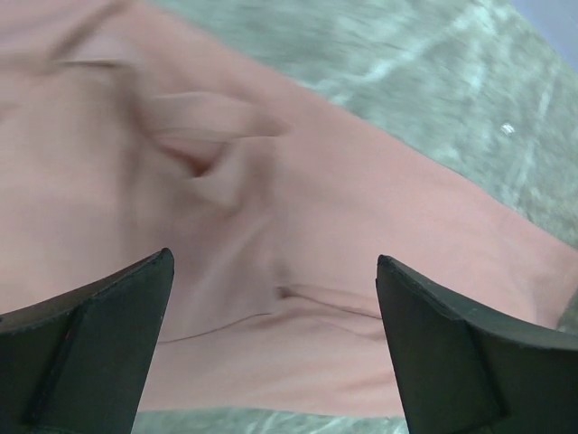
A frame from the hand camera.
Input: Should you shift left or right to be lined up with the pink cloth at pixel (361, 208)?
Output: I'd say right.
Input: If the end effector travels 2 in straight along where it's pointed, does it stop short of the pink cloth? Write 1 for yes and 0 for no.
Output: 1
